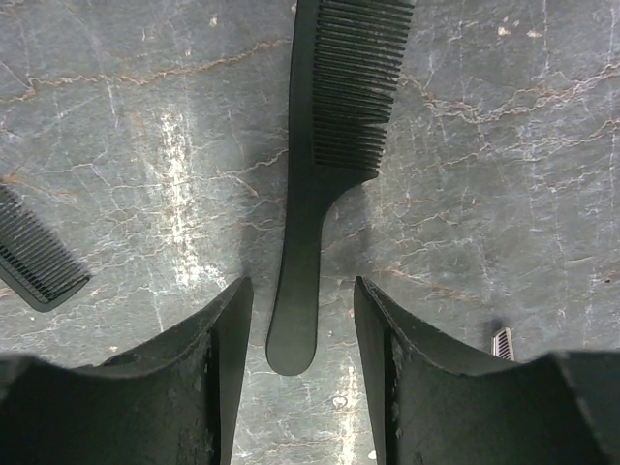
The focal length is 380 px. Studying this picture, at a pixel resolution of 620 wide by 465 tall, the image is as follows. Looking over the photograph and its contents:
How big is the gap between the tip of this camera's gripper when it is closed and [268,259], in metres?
0.017

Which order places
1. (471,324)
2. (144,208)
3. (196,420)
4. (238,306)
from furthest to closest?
(471,324), (144,208), (238,306), (196,420)

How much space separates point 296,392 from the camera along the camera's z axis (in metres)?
0.174

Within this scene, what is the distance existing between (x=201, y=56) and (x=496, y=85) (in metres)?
0.101

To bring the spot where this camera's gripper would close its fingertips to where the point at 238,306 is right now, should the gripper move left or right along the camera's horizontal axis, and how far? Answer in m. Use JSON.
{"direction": "left", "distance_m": 0.020}

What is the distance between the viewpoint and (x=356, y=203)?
0.143m

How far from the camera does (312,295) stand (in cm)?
15.5

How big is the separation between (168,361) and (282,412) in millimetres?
122

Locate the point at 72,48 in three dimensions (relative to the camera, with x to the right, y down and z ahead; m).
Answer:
(-0.076, -0.059, 0.120)

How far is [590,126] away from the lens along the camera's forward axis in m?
0.137

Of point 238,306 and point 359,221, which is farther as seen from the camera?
point 359,221

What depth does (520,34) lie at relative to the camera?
12.5 centimetres

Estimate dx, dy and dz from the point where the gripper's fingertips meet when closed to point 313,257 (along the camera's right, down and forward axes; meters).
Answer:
(0.004, -0.011, 0.000)

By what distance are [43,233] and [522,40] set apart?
0.184 metres

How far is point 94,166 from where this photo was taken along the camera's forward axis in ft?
0.438

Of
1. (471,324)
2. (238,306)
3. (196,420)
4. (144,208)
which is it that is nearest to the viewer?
(196,420)

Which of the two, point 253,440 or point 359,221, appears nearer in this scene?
point 359,221

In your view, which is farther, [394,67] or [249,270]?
[249,270]

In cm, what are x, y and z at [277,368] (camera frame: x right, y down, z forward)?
(-1.3, 6.0, 16.7)

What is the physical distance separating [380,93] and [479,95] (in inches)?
1.39

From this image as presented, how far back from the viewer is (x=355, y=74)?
12.6 cm

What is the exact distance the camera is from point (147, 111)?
128 mm

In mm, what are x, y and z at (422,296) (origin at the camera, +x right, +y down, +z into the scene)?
(48, 27, 159)

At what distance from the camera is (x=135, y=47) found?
0.121 meters

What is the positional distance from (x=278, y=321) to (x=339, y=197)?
0.191ft

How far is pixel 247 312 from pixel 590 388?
4.47 inches

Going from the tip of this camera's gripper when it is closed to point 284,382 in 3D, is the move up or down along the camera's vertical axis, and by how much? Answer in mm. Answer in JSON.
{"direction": "down", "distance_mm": 47}
